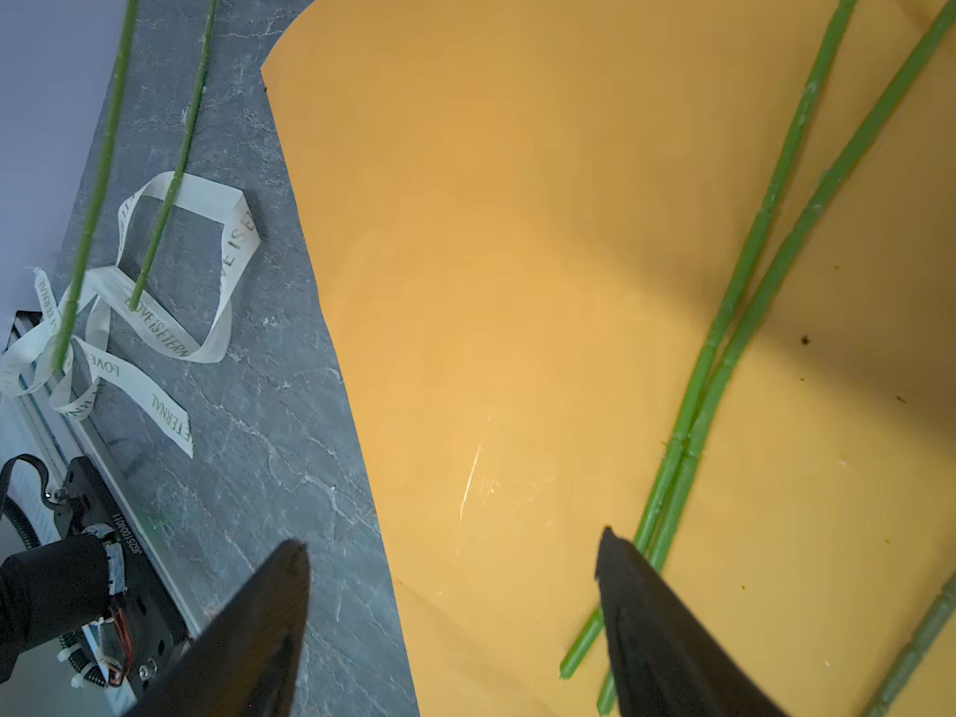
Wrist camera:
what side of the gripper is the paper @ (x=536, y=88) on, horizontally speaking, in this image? Right.
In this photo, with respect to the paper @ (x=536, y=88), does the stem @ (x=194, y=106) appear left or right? Left.
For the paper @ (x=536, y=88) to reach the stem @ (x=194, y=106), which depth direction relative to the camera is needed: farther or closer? Farther.
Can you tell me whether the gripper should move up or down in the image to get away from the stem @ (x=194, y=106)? Down.
